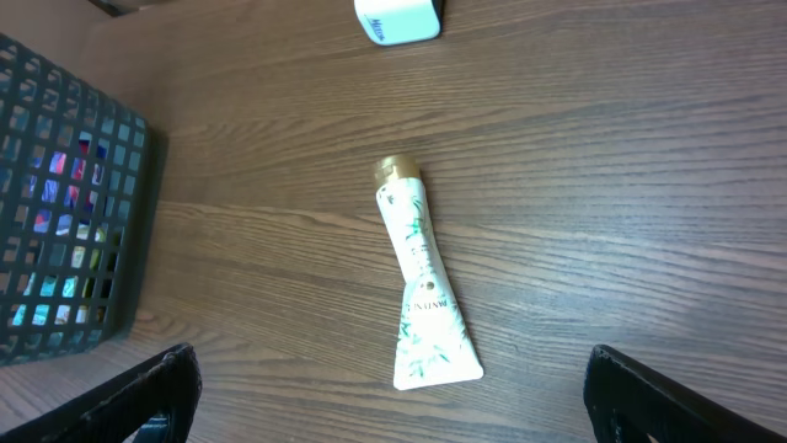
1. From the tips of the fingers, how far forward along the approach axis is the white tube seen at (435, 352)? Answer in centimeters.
~19.1 centimeters.
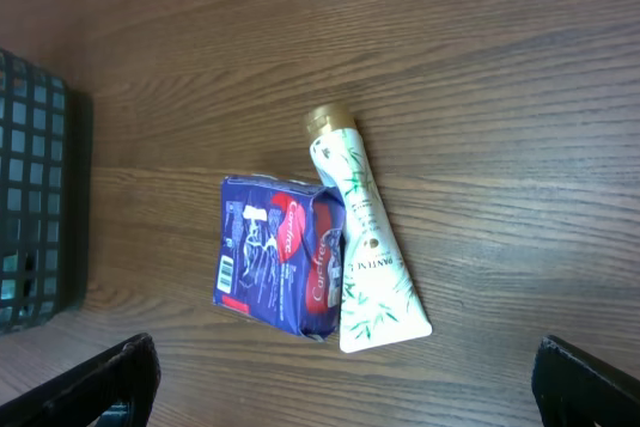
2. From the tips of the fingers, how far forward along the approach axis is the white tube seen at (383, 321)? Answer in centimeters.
~18.1 centimeters.
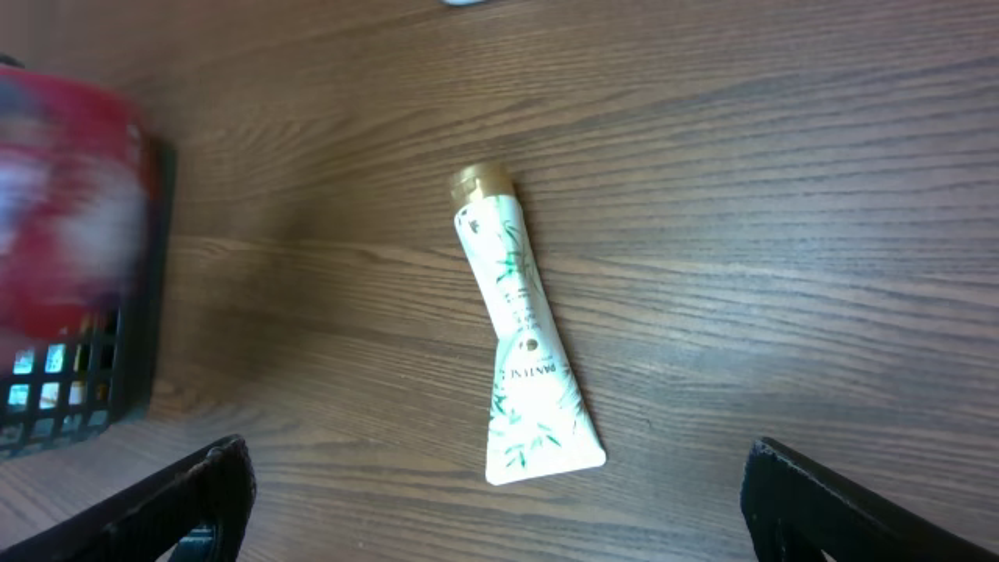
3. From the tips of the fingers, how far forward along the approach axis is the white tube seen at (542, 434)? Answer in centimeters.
~17.7 centimeters.
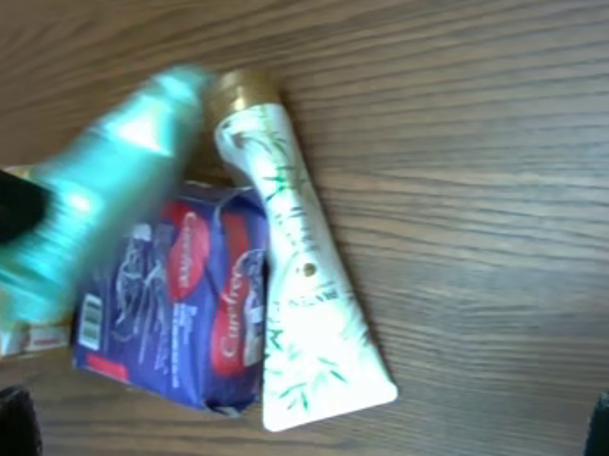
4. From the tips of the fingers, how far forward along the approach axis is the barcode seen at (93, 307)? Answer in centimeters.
~22.3 centimeters.
